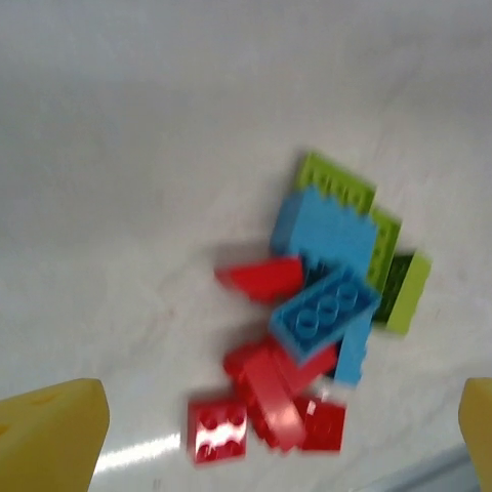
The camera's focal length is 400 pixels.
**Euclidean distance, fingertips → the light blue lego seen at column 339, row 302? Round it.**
16 cm

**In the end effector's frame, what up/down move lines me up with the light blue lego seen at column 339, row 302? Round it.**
7 cm down

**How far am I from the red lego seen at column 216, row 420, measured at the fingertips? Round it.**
16 cm

